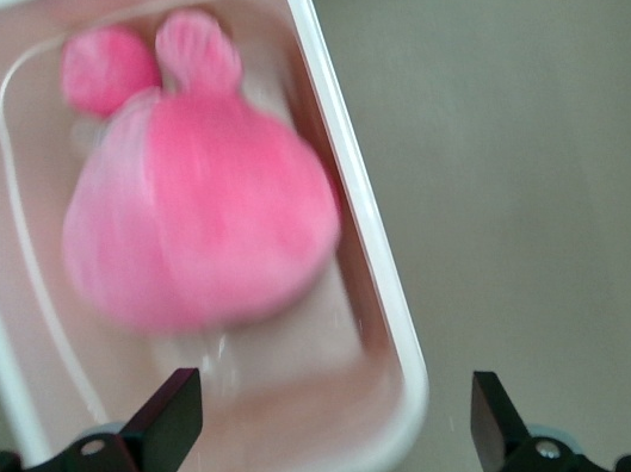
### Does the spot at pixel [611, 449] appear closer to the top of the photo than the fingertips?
No.

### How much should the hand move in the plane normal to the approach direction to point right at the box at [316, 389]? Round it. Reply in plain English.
Aligning the claw with the box at [316, 389] in gripper coordinates takes 1 inch to the left and 4 inches down.

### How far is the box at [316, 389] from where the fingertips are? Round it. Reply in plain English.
The distance separating the box at [316, 389] from the fingertips is 8 inches.

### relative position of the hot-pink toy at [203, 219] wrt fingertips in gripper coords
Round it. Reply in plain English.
Reaching the hot-pink toy at [203, 219] means the fingers travel 3 inches to the left, 2 inches up and 4 inches forward.

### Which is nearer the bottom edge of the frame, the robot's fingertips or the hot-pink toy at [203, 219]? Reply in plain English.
The robot's fingertips are nearer the bottom of the frame than the hot-pink toy at [203, 219].

